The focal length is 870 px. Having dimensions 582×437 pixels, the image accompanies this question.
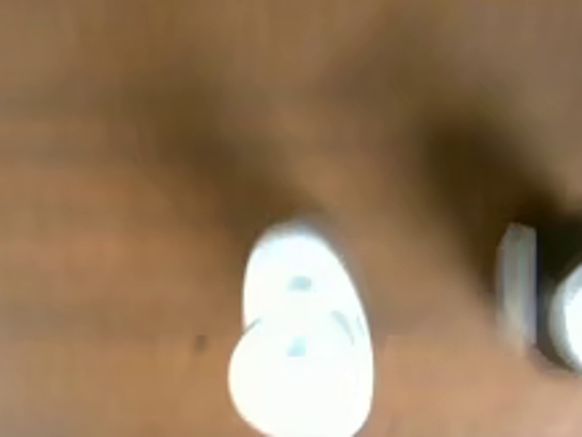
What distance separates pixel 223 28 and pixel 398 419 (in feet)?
0.543

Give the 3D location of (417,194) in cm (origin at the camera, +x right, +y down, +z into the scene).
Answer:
(4.5, -0.9, 34.1)

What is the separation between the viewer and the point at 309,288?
0.228 meters

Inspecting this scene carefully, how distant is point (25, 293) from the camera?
354 mm

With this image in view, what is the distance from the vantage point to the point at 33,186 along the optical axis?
0.352 meters

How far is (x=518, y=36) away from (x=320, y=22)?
72mm

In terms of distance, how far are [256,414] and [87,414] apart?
16.8 cm

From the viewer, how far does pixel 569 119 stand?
13.27 inches

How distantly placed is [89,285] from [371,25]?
0.151 metres

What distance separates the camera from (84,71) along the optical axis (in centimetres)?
34.9

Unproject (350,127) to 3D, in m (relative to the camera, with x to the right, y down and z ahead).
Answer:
(0.021, -0.035, 0.343)

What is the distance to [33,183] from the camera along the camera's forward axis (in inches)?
13.86

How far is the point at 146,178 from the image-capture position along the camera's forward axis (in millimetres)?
349

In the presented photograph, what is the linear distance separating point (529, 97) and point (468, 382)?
0.107m

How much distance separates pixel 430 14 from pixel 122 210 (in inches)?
5.52

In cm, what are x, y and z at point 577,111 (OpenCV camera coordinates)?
(10.0, -3.9, 33.7)

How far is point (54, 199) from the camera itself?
13.84 inches

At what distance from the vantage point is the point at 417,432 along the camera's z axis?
1.128 ft
